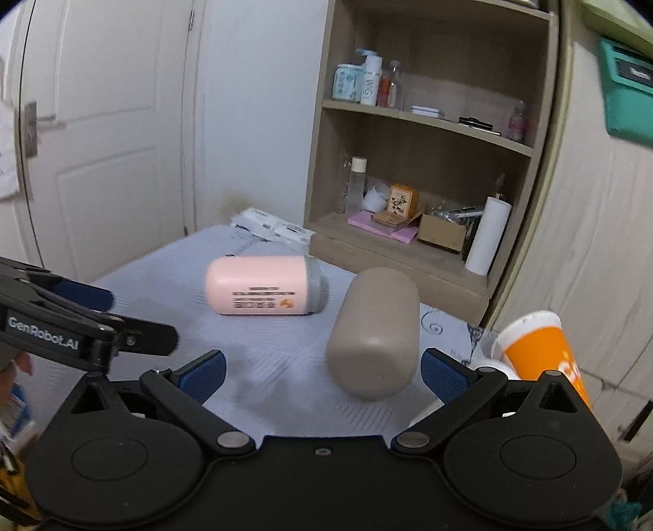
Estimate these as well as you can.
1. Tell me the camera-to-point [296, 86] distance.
95.0 cm
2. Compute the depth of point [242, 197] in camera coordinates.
130.7 cm
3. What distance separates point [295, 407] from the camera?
23.3 cm
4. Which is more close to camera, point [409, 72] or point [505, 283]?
point [505, 283]
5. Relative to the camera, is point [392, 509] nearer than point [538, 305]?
yes
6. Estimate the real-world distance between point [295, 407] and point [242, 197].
123.1 cm
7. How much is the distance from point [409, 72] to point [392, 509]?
94.1 cm
